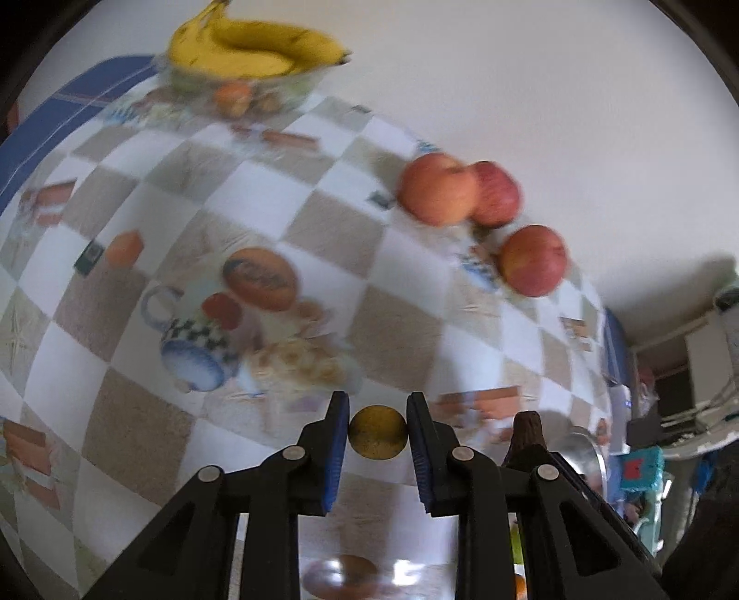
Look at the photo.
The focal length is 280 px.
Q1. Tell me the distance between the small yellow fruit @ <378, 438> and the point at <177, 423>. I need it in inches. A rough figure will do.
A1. 4 in

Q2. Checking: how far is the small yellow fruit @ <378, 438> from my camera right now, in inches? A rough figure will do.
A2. 4 in

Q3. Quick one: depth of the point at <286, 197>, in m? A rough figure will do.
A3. 0.19 m

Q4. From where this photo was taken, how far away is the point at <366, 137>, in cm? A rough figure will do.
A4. 27 cm

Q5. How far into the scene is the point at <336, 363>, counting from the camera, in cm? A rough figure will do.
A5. 17 cm

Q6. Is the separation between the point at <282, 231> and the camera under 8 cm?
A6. no

